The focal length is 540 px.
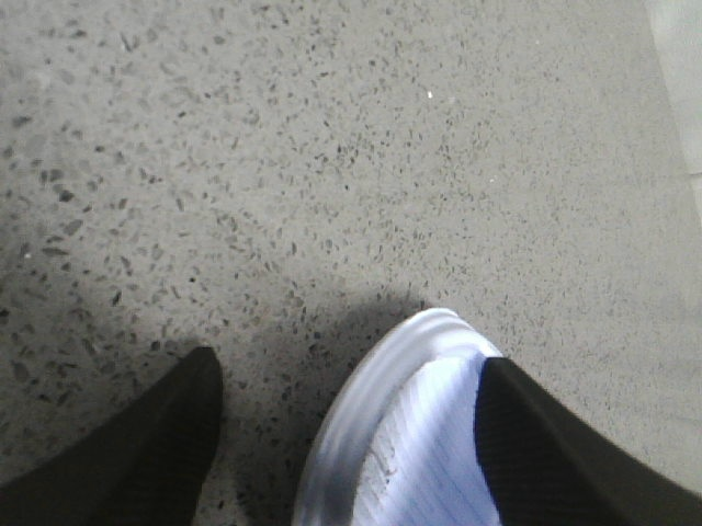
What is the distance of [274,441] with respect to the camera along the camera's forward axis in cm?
14.1

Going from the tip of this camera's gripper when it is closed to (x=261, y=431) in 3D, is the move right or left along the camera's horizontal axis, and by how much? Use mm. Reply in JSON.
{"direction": "left", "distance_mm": 23}

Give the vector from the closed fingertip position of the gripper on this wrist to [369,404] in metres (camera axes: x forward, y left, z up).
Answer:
(0.011, -0.004, -0.005)

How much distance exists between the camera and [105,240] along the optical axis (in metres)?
0.112

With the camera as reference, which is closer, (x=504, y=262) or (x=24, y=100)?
(x=24, y=100)

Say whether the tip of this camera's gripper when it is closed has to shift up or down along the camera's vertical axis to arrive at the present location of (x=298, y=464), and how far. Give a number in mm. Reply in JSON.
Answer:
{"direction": "down", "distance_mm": 27}

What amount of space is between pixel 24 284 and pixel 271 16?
0.293 ft

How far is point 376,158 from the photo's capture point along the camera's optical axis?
17.3cm

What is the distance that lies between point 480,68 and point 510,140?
3.5 centimetres

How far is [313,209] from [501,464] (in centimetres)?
8.2

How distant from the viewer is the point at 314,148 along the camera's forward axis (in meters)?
0.154

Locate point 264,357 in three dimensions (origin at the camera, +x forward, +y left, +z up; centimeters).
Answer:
(14.0, 2.2, -3.0)

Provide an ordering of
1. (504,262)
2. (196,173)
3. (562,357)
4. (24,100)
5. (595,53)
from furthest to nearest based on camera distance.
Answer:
(595,53)
(562,357)
(504,262)
(196,173)
(24,100)

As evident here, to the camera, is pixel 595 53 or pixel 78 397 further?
pixel 595 53

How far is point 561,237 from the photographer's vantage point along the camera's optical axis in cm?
27.2

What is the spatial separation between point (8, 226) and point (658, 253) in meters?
0.403

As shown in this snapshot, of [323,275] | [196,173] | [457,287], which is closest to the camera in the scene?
[196,173]

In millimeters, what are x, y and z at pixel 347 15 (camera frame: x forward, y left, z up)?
(165, 1, 69)

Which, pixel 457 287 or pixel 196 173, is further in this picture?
pixel 457 287

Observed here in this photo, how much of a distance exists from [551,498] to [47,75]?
0.380 ft

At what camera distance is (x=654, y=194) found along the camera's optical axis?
1.258 ft

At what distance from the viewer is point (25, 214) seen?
10.2 cm

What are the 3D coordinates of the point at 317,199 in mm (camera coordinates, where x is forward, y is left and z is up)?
(154, 10, 12)

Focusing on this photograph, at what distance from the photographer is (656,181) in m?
0.388

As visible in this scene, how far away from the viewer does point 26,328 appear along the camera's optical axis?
0.101m

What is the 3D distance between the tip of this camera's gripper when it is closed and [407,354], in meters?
0.029

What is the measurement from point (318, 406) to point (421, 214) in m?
0.075
